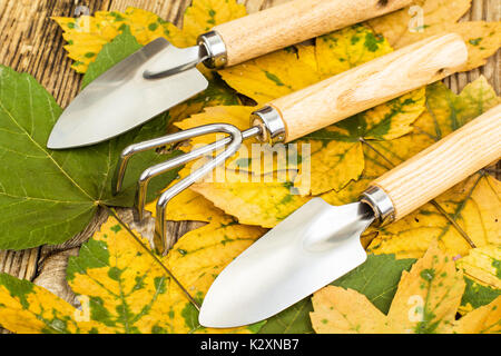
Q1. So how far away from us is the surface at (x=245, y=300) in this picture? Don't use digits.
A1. Forty-seven centimetres.

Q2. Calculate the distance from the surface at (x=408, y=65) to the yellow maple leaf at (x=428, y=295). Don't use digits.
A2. Fifteen centimetres.

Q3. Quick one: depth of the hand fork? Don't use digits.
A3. Fifty-one centimetres.

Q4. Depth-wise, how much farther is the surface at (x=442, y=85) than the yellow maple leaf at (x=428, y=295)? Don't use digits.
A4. Nine centimetres.

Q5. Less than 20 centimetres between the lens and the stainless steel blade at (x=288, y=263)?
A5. No.

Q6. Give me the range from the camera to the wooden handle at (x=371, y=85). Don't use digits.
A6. Fifty-two centimetres.

